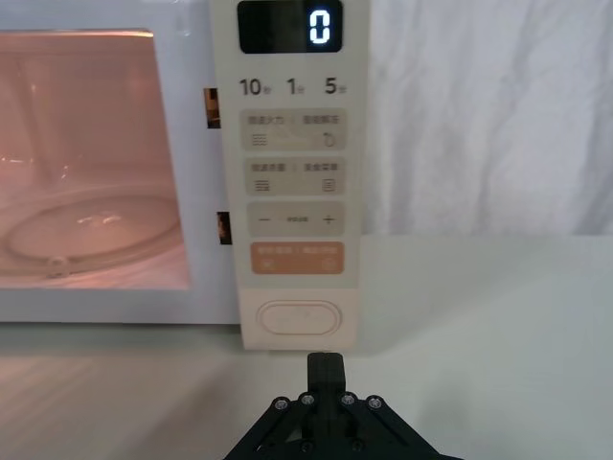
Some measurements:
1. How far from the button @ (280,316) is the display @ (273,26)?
roughly 17.6 cm
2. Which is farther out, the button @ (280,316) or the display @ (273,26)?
the button
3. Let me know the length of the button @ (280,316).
roughly 5.7 cm
